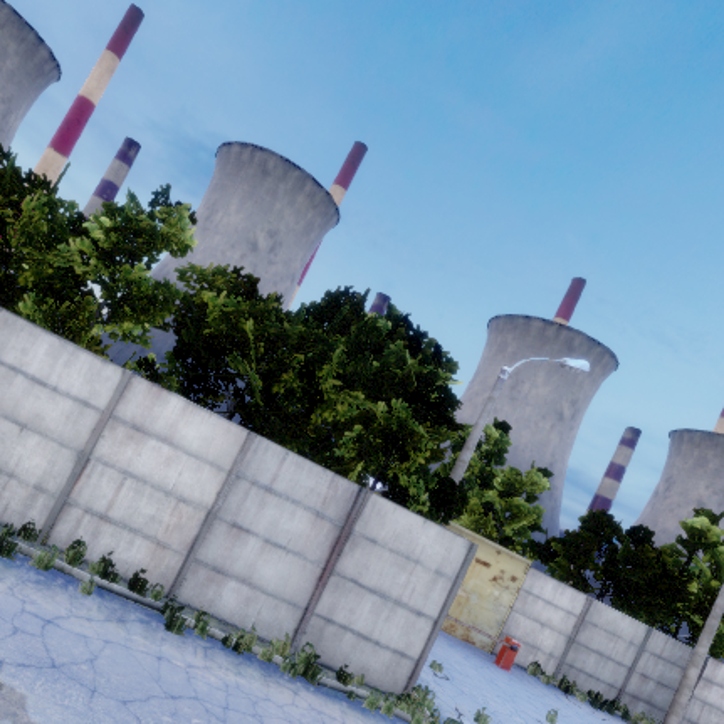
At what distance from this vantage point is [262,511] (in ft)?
35.9

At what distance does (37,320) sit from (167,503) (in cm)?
450

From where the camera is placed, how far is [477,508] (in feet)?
101

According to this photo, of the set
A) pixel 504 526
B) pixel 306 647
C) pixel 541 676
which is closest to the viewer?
pixel 306 647

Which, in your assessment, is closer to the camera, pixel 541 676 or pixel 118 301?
pixel 118 301

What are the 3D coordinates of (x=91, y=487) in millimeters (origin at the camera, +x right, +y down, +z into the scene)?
(-5332, 2493, 9850)

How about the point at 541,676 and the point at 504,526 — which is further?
the point at 504,526

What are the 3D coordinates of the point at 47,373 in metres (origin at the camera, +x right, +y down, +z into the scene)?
(-6.09, 0.24, 9.72)

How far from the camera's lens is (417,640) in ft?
37.8

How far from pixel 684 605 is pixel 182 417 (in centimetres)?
2738

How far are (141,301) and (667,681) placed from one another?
25.6 m

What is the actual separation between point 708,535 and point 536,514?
7971 mm

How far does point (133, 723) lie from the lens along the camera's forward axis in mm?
5999

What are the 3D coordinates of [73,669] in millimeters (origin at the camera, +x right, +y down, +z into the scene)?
(-3779, 4033, 6365)

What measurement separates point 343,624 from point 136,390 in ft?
21.4

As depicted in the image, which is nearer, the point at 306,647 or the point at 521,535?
the point at 306,647

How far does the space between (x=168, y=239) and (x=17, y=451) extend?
5.60 meters

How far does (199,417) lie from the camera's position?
1054 centimetres

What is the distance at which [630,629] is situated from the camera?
22913 millimetres

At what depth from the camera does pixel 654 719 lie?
2309 cm

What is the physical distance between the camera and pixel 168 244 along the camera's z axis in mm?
11956

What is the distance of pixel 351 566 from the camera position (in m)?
11.2

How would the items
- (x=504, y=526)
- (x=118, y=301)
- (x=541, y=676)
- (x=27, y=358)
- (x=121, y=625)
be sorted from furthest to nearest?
(x=504, y=526)
(x=541, y=676)
(x=118, y=301)
(x=27, y=358)
(x=121, y=625)
